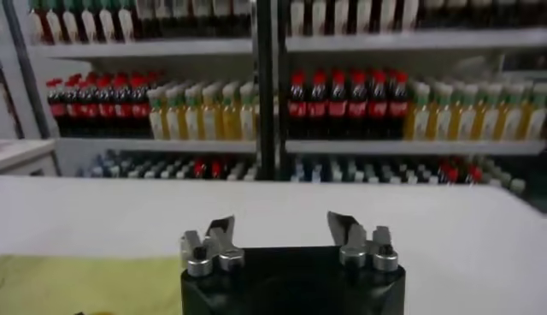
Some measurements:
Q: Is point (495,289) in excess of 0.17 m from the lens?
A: Yes.
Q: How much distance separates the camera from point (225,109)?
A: Roughly 1.063 m.
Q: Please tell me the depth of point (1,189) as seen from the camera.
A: Roughly 0.554 m.
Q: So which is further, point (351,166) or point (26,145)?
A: Point (351,166).
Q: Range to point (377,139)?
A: Roughly 1.022 m.
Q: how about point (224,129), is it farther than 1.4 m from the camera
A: No.
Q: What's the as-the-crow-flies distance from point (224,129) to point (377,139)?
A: Roughly 0.577 m.
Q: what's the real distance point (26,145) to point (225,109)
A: Roughly 0.634 m.
